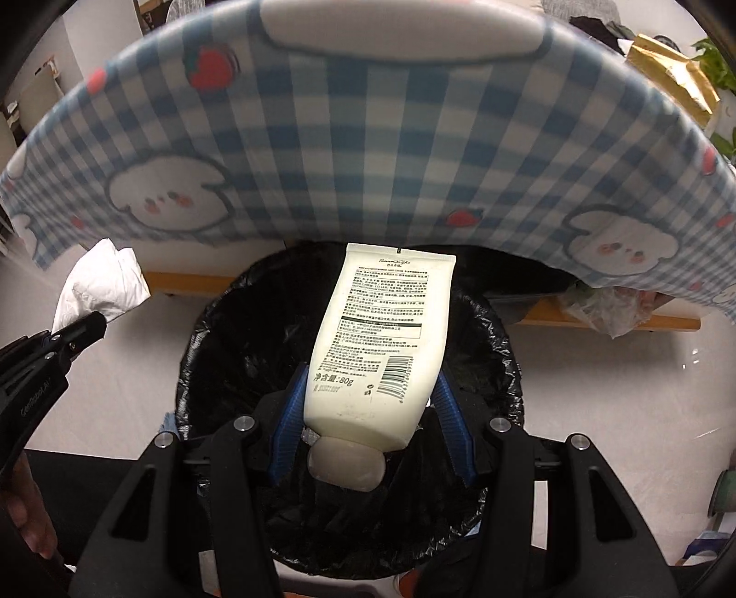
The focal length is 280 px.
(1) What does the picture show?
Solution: A gripper holds a pale squeeze tube over a bin lined with a black bag, beside a table with a checked cloth.
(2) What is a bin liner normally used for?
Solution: It holds rubbish and keeps the bin clean.
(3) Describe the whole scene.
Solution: A table covered with a blue and white checked cloth, decorated with cartoon animal faces and strawberries, curves across the top of the view. Below it, a black gripper with blue pads holds a cream tube with printed text above a lined bin on a pale floor. At the left, another black gripper holds a crumpled white tissue-like item, and a hand is partly visible.
(4) From the camera, how far is the open bin seen at 215,367, in cm? Round it.
Solution: 22 centimeters
(5) For the blue checked tablecloth seen at 368,138 and the point at 579,426, whose distance to the camera is larger?
Solution: the point at 579,426
